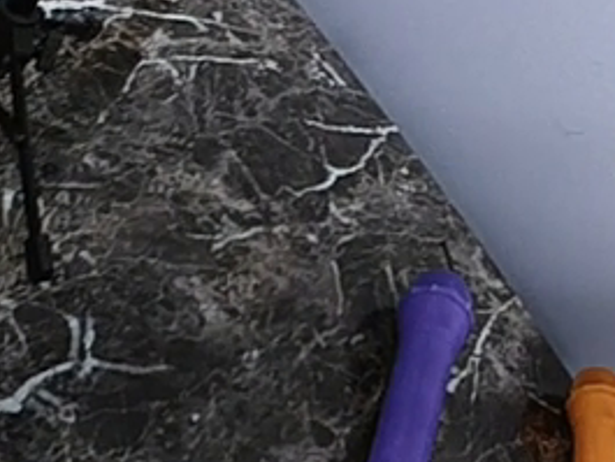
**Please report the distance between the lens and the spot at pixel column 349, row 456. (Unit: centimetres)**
roughly 42 cm

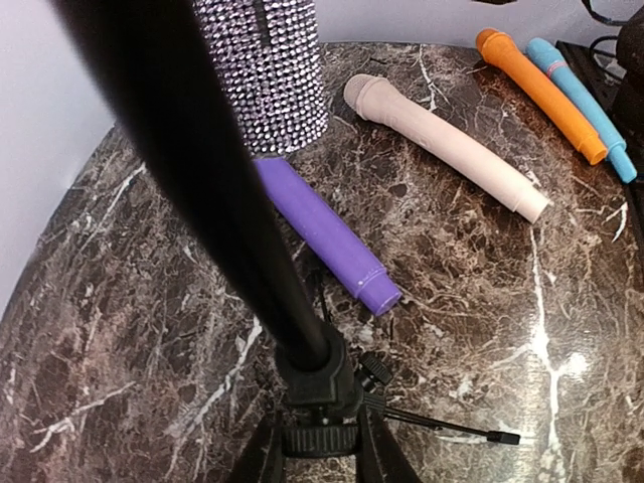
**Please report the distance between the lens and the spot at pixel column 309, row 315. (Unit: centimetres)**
roughly 6 cm

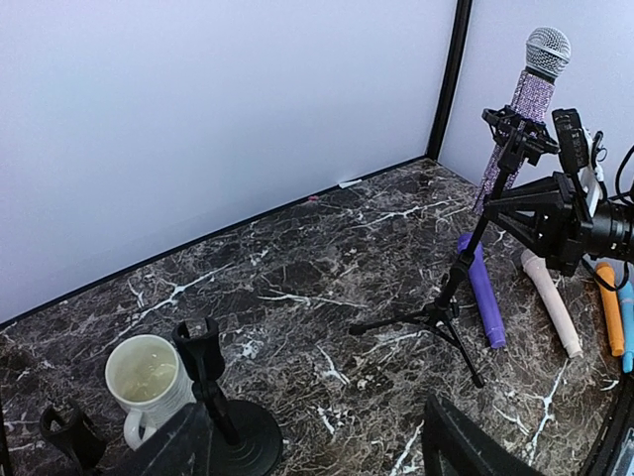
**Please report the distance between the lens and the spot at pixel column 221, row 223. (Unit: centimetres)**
roughly 65 cm

